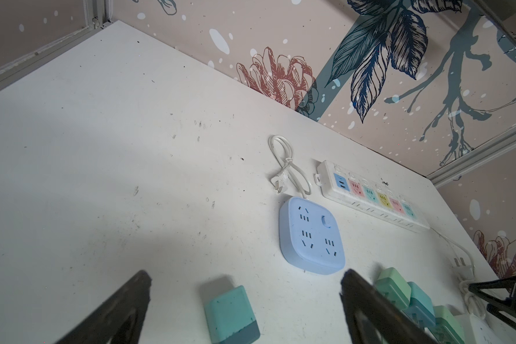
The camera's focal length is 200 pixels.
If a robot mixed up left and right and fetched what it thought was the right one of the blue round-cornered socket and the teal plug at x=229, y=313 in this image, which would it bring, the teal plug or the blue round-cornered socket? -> the teal plug
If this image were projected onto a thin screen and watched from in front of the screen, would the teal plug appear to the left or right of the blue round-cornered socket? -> left
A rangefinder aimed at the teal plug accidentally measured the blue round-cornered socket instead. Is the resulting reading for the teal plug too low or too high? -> too high
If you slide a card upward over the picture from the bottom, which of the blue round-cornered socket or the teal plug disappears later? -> the blue round-cornered socket
